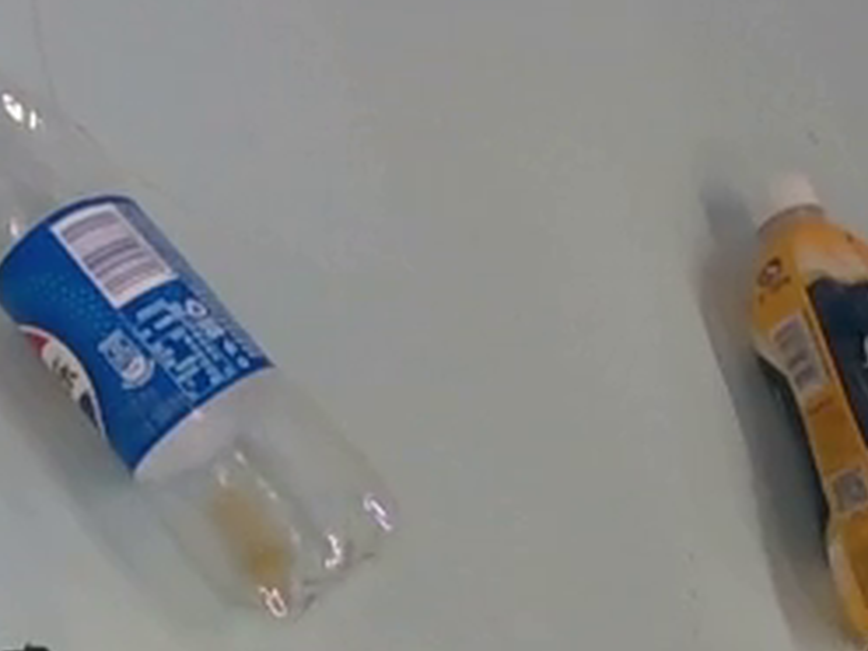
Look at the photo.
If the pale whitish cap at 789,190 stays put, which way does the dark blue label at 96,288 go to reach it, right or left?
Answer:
Right
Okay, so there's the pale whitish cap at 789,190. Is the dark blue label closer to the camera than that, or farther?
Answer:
Closer
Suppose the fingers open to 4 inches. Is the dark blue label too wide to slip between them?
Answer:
Nope
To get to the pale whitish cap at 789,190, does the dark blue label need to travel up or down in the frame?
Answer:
Up
